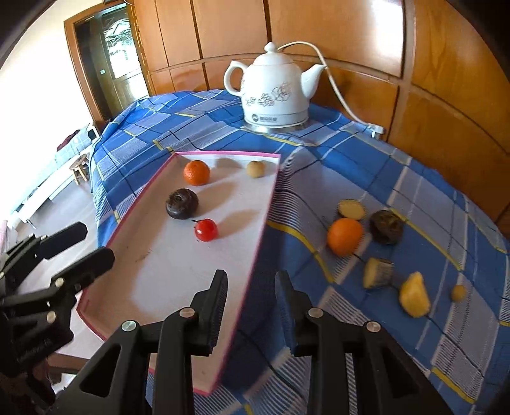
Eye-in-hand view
The red tomato: how wide? Use centimeters. 2.6 cm
What is the distance between the red tomato at <206, 229> and the small yellow fruit at <410, 291>, measured point to point? Use centimeters. 23.4 cm
